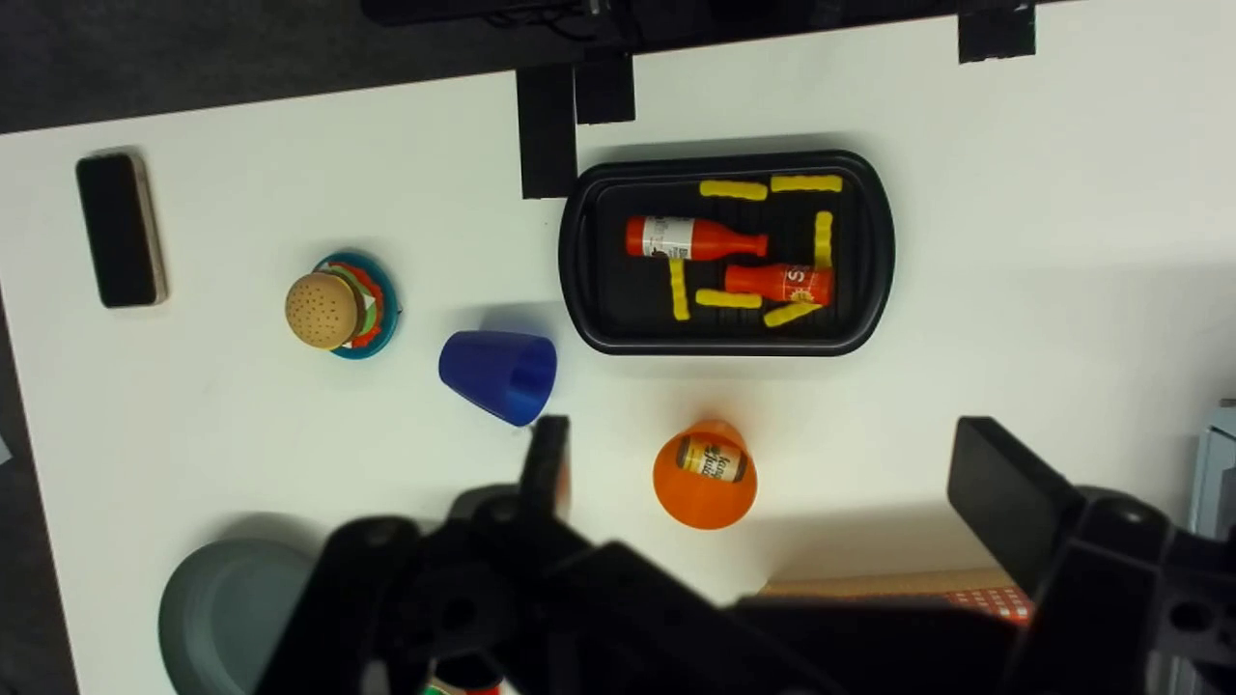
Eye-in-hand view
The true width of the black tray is 15.3cm.
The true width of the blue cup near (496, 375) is 6.8cm.
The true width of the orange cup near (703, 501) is 7.9cm.
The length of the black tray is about 26.0cm.
